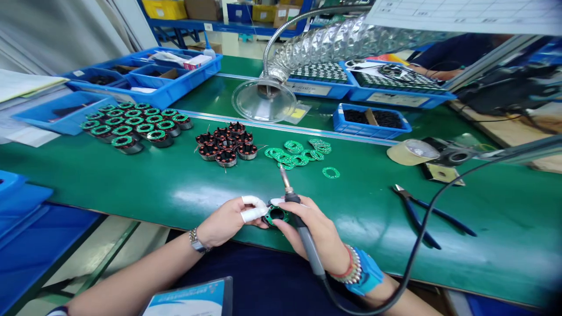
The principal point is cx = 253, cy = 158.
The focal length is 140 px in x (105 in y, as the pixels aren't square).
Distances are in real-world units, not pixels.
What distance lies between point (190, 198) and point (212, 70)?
30.50 inches

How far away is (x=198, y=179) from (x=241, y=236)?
180mm

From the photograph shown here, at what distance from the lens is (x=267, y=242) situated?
0.814 ft

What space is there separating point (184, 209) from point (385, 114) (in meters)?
0.69

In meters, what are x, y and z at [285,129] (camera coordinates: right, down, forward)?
(0.104, -0.124, 0.449)

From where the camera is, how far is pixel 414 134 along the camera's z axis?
75.7 centimetres

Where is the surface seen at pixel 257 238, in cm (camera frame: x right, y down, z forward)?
(0.8, 19.5, 25.1)

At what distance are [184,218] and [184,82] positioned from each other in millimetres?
593

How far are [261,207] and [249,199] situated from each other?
0.03 metres

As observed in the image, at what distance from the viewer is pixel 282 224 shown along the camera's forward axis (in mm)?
202

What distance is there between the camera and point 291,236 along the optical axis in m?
0.19

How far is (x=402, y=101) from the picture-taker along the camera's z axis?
577mm

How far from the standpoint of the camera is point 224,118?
43.1 cm

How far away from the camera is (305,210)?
0.574ft

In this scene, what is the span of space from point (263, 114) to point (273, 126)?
0.211 feet

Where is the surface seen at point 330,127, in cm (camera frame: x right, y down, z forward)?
(28.7, -15.2, 51.3)

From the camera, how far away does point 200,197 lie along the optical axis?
0.29 m

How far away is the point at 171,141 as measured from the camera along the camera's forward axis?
38.7 cm
